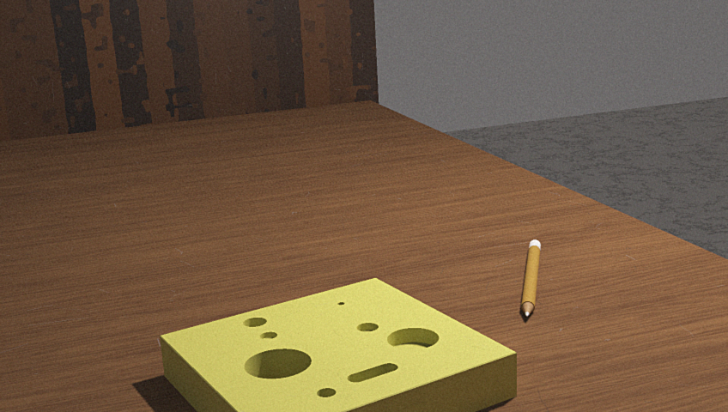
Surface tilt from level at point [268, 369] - 90 deg
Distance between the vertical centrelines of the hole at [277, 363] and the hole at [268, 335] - 4 centimetres
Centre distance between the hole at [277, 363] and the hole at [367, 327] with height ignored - 6 centimetres
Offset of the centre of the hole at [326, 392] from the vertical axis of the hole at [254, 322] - 10 centimetres
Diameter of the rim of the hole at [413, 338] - 3 centimetres
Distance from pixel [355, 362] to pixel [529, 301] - 15 centimetres
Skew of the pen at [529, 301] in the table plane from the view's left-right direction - 78 deg
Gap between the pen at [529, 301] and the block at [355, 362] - 6 centimetres
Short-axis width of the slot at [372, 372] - 1 centimetre
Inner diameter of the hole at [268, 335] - 1 centimetre
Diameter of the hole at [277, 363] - 3 centimetres
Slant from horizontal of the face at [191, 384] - 90 deg
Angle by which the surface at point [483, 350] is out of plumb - 90 deg
